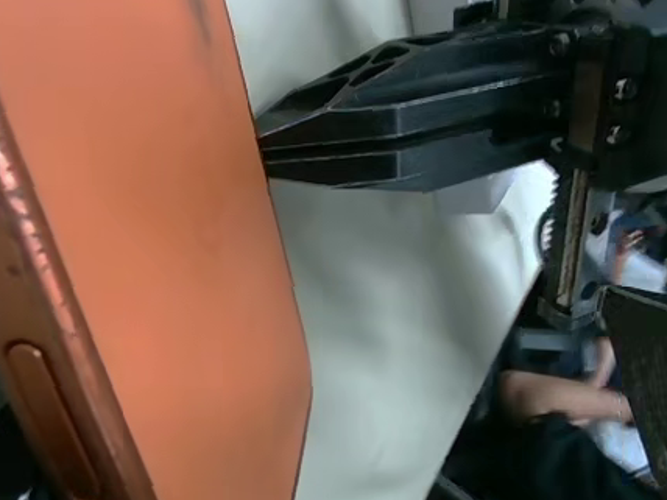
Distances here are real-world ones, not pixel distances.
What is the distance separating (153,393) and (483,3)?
0.14m

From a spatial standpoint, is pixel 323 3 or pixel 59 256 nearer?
pixel 59 256

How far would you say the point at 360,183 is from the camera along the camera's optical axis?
0.393 feet

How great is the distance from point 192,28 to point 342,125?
0.04 meters

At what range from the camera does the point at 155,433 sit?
59 millimetres

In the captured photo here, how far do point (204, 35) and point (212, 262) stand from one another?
3.5 cm

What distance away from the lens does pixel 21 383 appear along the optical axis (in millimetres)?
52

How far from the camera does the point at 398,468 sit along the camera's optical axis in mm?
195

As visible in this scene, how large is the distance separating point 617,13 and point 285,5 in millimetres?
70

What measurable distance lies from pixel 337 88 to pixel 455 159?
0.093 ft

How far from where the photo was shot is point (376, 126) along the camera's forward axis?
113 mm

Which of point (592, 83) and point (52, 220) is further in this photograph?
point (592, 83)

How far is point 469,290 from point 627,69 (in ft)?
0.46

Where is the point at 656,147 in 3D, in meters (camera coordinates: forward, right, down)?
(0.130, 0.068, -0.022)

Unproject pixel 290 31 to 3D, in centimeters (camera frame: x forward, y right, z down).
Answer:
(14.1, -1.0, -5.0)

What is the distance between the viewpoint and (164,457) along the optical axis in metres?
0.06

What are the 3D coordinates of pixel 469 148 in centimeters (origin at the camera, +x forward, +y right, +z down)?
(12.7, 2.8, -2.1)

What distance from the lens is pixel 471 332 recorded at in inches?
10.04

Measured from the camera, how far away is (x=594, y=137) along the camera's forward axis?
0.425 feet

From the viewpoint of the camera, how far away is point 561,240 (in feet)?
0.50
